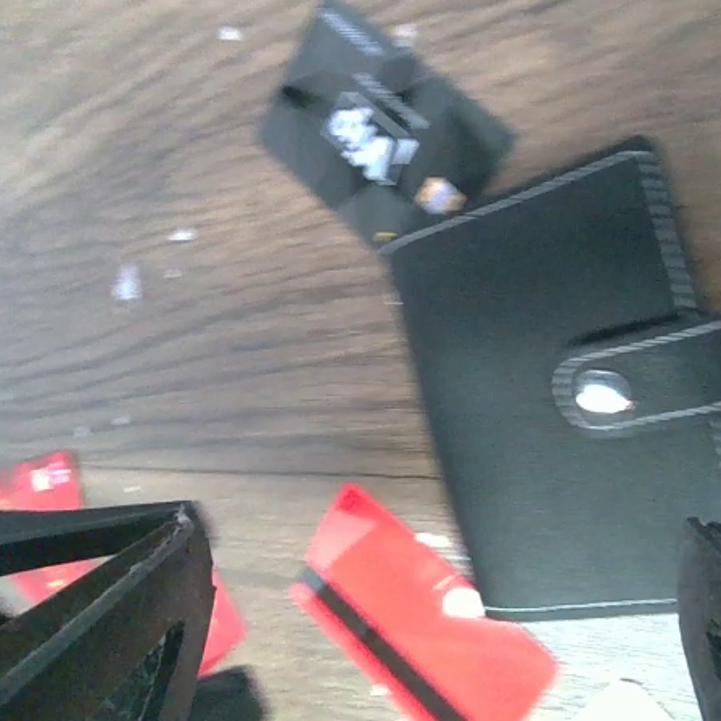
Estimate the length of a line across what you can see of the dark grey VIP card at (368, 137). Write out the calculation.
True size: about 5.3 cm
Edge pixels: (320, 198), (426, 66)
Apparent size = sqrt((426 - 320)^2 + (198 - 66)^2) = 169 px
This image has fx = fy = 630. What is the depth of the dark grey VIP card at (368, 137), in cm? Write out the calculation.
Depth = focal length * true size / apparent size = 630 * 5.3 / 169 = 19.8 cm
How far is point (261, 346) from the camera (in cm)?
22.4
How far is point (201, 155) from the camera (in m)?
0.232
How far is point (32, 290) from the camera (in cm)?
30.1
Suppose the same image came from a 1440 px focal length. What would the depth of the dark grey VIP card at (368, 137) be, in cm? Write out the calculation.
Depth = focal length * true size / apparent size = 1440 * 5.3 / 169 = 45.2 cm
